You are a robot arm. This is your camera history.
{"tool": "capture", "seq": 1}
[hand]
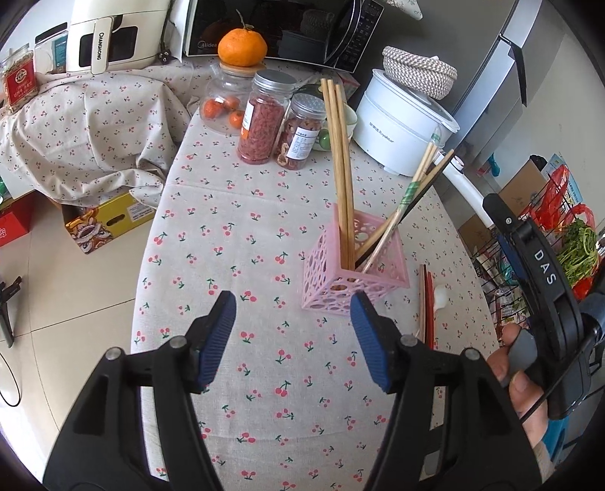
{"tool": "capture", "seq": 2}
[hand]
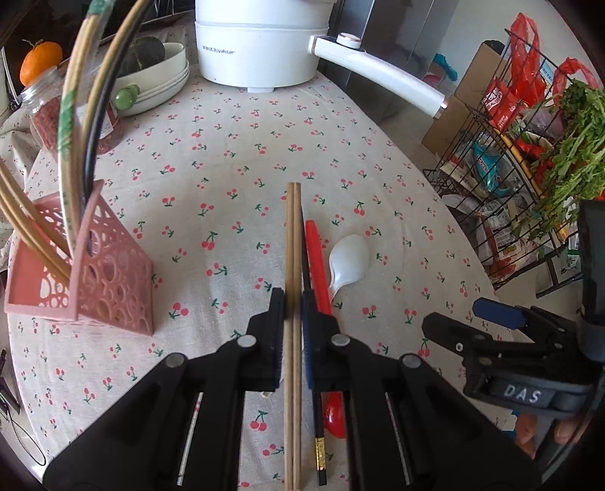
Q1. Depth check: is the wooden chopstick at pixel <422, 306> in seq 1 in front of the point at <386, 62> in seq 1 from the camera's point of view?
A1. Yes.

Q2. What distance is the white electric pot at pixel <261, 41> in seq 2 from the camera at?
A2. Roughly 22.9 cm.

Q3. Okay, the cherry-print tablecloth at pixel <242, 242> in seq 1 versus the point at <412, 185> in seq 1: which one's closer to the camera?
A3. The closer one is the point at <412, 185> in seq 1.

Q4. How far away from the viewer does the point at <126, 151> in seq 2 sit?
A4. Roughly 22.6 cm from the viewpoint.

